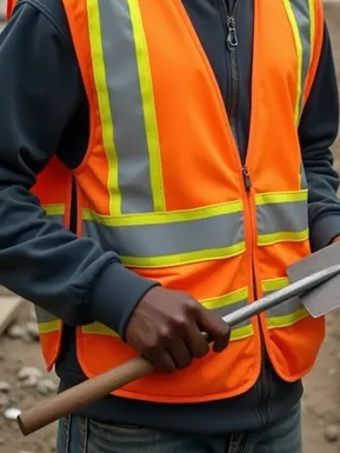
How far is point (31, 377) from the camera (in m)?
4.070
